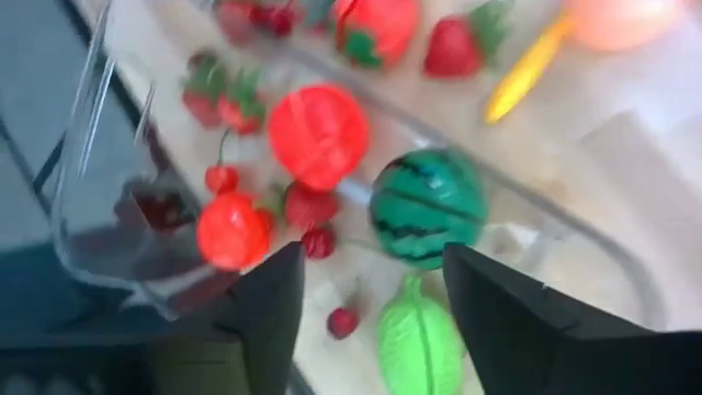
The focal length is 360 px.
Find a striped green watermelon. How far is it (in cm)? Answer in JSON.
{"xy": [427, 209], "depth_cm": 16.4}
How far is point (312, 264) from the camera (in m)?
0.26
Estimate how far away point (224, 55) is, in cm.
26.9
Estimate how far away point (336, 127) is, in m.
0.18
